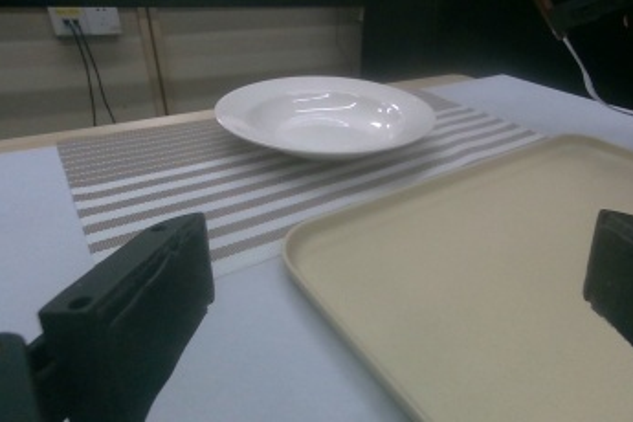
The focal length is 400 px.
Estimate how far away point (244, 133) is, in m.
0.334
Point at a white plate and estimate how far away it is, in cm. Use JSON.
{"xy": [312, 116], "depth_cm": 44.2}
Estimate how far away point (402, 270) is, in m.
0.245
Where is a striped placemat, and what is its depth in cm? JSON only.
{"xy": [153, 175], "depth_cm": 32.7}
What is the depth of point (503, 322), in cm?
21.4
